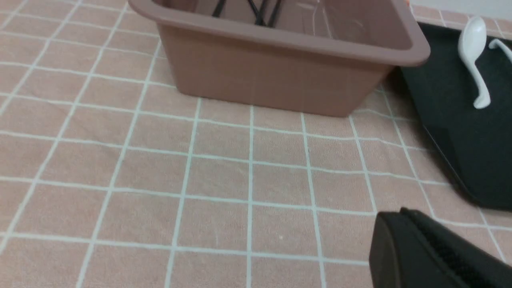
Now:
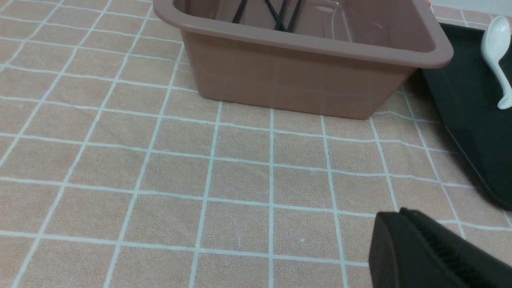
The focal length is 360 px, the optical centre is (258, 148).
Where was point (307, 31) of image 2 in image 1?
[288, 27]
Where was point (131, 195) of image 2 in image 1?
[105, 192]
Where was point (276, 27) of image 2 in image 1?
[256, 22]
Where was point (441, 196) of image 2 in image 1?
[417, 193]
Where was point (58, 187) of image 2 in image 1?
[29, 184]
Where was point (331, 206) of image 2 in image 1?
[309, 203]
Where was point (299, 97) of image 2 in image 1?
[279, 94]
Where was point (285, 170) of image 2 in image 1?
[264, 167]
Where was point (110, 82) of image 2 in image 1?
[85, 76]
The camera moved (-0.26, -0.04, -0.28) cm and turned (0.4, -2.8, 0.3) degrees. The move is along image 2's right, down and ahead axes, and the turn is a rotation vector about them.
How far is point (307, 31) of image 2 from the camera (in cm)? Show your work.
Same point in image 1: (288, 27)
Lens distortion: small
Without the rotation = (288, 27) rotated by (-0.4, 2.8, -0.3) degrees = (305, 29)
Shift in x = 305 - 307 = -2 px, too small to triangulate
Estimated depth ~ 43.6 cm
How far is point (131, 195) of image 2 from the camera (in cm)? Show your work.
Same point in image 1: (105, 192)
Lens distortion: small
Without the rotation = (105, 192) rotated by (-0.4, 2.8, -0.3) degrees = (125, 194)
Shift in x = 125 - 131 = -6 px, too small to triangulate
Estimated depth ~ 24.8 cm
